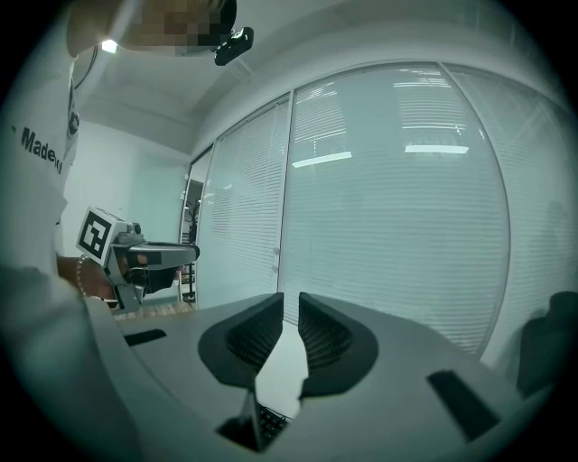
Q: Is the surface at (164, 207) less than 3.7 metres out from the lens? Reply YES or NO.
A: YES
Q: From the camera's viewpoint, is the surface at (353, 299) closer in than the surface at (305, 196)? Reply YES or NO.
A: YES
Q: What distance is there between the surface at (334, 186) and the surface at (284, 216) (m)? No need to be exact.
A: 0.30 metres
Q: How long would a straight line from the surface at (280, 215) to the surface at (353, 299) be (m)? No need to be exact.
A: 0.53 metres
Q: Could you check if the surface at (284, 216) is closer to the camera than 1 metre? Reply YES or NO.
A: YES
